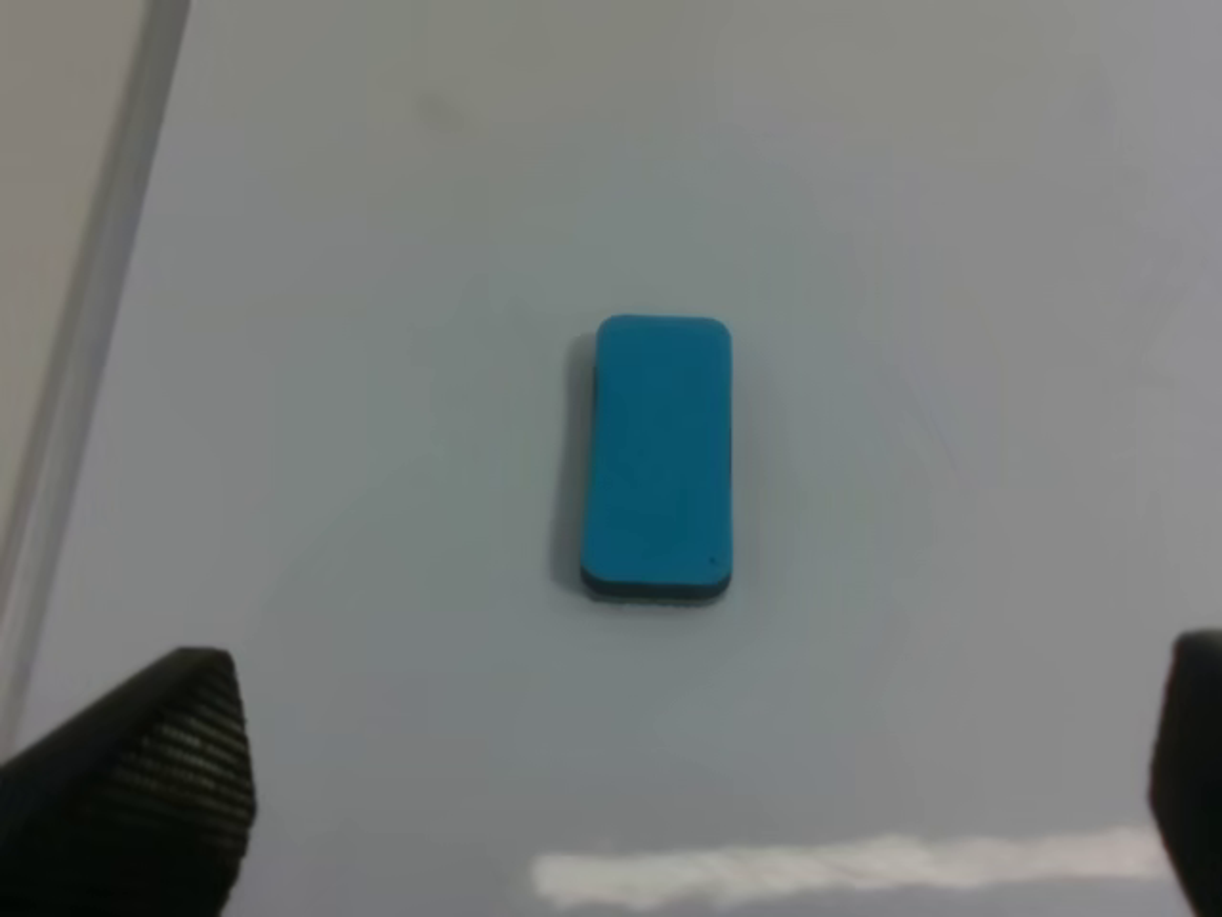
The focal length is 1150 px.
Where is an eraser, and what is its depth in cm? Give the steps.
Pixel: (659, 461)
Endpoints: (589, 456), (730, 456)
Size in the image = 730 − 589 = 141 px
Real size ≈ 4.6 cm
Distance = focal length × real size ÷ size in the image = 1150 × 4.6 ÷ 141 = 37.5 cm
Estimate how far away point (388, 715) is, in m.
0.341
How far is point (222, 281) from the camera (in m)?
0.430
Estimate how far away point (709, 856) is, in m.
0.320
